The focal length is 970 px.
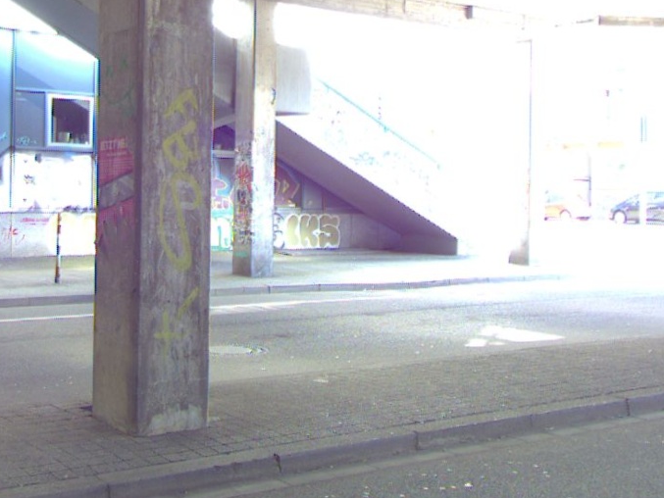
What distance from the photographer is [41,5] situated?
49.2 ft

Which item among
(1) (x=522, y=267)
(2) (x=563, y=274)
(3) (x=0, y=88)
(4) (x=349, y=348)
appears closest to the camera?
(4) (x=349, y=348)

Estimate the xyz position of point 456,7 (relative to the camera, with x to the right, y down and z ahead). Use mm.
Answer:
(2323, -4465, 19083)

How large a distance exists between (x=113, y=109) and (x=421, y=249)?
1617 cm

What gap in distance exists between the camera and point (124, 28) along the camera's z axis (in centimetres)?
503

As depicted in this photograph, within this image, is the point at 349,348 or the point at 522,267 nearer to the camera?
the point at 349,348

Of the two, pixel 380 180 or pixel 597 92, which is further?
pixel 597 92

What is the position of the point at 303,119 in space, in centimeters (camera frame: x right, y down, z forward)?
(-59, -244, 1902)

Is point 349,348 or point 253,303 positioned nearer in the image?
point 349,348

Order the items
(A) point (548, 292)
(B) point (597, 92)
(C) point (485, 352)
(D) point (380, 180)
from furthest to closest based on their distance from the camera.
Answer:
(B) point (597, 92)
(D) point (380, 180)
(A) point (548, 292)
(C) point (485, 352)

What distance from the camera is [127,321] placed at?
5.10 meters

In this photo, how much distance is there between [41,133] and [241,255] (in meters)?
4.53

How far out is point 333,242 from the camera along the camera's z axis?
21.3 m

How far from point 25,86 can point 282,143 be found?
564cm

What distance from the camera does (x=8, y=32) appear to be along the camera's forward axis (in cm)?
1655

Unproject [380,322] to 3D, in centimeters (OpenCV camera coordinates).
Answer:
(47, 74, 1069)

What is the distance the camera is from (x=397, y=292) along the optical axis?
46.4 ft

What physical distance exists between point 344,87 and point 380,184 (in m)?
2.89

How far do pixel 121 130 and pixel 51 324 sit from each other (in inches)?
195

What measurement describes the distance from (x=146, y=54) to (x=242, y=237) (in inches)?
430

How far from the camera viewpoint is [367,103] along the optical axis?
74.7ft

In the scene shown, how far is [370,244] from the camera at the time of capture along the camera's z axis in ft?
70.6

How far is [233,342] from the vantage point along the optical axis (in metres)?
8.91
